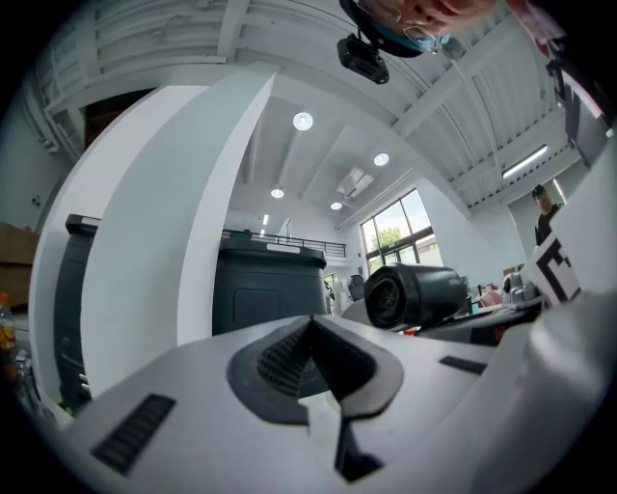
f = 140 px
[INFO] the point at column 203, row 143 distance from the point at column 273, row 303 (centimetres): 50.8
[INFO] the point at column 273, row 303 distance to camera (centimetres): 48.3
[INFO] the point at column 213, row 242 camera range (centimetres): 34.3
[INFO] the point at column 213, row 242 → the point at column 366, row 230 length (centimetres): 669.8
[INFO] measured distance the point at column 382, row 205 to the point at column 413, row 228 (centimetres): 160.3
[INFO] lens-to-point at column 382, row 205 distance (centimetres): 554.2
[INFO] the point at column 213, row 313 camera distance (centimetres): 39.9
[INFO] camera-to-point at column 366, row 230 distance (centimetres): 633.8
